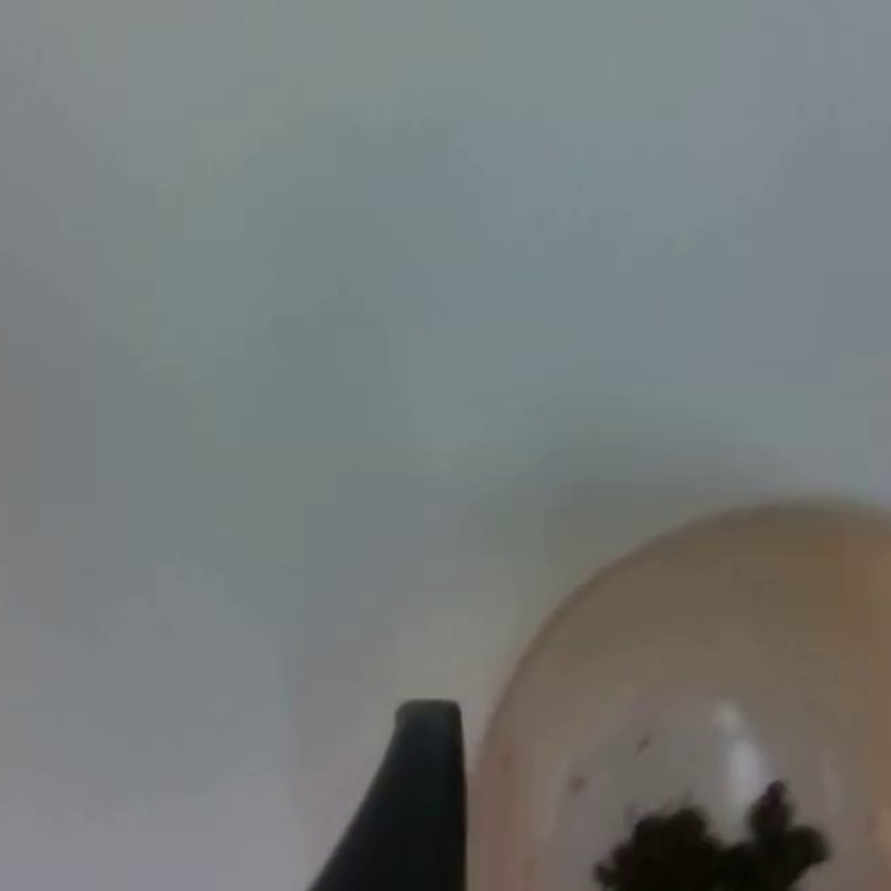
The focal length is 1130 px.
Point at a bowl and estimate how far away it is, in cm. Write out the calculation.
Pixel: (765, 650)
Endpoints: (727, 515), (727, 841)
Apparent size = 841 − 515 = 326 px
Real size ≈ 8.1 cm
Depth = focal length × real size / apparent size = 1130 × 8.1 / 326 = 28.1 cm
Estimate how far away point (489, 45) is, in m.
0.310
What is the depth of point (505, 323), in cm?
29.8
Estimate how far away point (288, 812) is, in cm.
26.6
